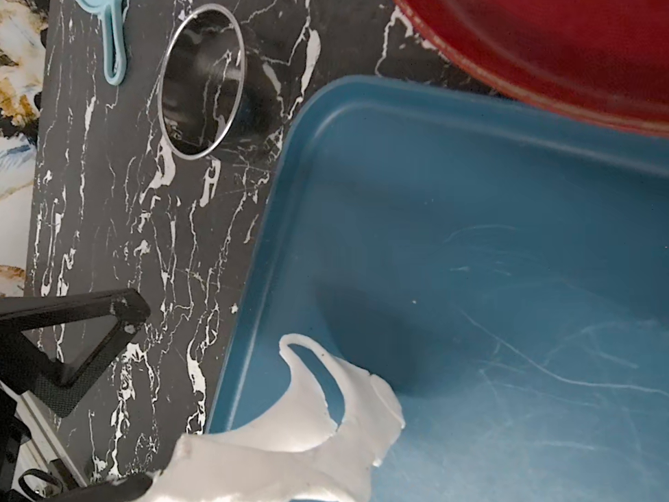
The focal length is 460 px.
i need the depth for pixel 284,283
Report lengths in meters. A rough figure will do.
0.25 meters
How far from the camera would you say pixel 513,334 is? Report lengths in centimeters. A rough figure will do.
18 centimeters
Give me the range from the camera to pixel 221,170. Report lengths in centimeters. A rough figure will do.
29 centimeters
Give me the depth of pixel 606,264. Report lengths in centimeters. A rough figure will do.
17 centimeters
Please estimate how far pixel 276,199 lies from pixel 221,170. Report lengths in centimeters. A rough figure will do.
6 centimeters
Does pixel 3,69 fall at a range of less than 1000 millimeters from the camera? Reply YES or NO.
YES
